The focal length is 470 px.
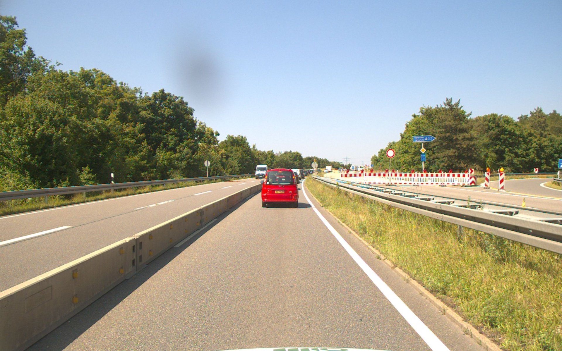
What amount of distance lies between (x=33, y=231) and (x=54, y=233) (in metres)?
1.16

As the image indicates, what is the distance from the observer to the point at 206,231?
1211cm

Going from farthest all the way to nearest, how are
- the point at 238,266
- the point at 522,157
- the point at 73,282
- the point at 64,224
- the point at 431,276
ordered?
1. the point at 522,157
2. the point at 64,224
3. the point at 238,266
4. the point at 431,276
5. the point at 73,282

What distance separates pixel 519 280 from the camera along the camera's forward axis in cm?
555

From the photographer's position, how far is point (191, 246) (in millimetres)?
9809

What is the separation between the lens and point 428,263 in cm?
718

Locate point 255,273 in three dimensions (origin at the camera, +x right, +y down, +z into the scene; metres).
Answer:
(-0.46, 1.46, 7.14)

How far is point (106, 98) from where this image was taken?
49.4 m

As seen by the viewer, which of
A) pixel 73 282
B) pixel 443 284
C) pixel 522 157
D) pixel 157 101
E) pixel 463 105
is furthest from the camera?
pixel 522 157

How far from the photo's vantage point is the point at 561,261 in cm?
588

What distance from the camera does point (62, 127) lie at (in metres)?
29.2

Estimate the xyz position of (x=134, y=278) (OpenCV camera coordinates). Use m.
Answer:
(-2.18, 1.45, 6.79)

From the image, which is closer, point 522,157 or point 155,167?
point 155,167

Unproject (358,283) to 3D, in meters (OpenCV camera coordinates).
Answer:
(1.00, 1.46, 6.53)

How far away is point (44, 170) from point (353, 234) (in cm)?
2188

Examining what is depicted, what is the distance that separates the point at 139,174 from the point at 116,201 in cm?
2320

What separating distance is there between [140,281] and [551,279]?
5.19m

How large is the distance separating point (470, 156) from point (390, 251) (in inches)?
2912

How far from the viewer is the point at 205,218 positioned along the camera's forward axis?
1349 centimetres

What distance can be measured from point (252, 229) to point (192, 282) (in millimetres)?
6123

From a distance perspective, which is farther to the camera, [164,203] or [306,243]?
[164,203]

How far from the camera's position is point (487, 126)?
3137 inches

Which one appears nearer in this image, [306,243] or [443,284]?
[443,284]
